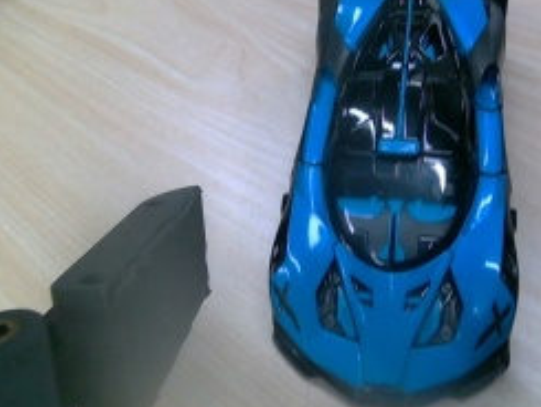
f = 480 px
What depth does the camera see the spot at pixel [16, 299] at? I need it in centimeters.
17.8
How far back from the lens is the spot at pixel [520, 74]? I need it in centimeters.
17.3
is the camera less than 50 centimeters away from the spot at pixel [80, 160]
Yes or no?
Yes.
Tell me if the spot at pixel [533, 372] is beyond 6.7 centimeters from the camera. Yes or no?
Yes.
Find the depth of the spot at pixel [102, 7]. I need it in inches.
9.6
